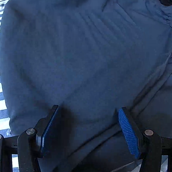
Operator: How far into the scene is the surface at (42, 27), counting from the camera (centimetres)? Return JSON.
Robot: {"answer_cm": 14.6}
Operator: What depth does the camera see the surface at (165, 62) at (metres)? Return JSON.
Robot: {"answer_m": 0.170}
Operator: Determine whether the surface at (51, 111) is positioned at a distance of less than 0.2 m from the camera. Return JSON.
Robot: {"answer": true}
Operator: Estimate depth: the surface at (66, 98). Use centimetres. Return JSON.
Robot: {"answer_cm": 12.1}
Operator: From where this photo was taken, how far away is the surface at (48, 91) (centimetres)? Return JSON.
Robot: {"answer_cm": 12.0}
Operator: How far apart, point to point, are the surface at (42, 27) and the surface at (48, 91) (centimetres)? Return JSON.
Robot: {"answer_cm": 9.4}
